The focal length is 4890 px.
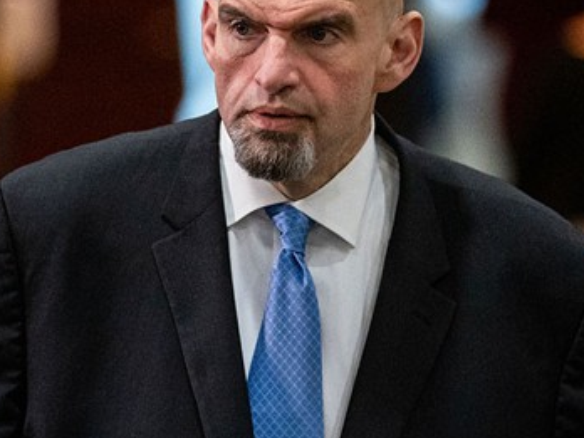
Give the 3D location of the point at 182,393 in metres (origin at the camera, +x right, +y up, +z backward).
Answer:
(-0.14, -0.22, -6.17)

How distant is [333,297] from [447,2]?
61.9 ft

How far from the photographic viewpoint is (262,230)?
6403 millimetres

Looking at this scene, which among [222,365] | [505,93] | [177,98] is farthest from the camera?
[177,98]

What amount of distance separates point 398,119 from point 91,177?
9.94 metres

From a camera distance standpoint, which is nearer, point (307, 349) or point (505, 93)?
point (307, 349)

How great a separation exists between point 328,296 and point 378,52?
347 mm

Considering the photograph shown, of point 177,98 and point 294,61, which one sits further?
point 177,98

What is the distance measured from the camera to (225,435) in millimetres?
6068

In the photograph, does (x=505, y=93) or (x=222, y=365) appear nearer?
(x=222, y=365)

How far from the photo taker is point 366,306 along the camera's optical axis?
6.36 meters

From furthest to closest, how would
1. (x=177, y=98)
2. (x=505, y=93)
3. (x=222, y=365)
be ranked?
(x=177, y=98)
(x=505, y=93)
(x=222, y=365)

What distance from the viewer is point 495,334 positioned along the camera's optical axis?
6.33 m

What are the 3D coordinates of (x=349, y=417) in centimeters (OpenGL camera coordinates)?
(7, -25, -614)

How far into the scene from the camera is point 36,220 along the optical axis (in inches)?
248

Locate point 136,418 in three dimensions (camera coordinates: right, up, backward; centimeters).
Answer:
(-20, -25, -616)

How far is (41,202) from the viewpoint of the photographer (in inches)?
249

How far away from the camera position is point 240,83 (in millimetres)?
6253

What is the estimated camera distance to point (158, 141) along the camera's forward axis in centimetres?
656

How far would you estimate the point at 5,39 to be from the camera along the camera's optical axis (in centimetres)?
2062

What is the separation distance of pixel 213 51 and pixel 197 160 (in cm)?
17

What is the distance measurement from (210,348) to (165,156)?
0.43m

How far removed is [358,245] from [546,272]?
249 millimetres
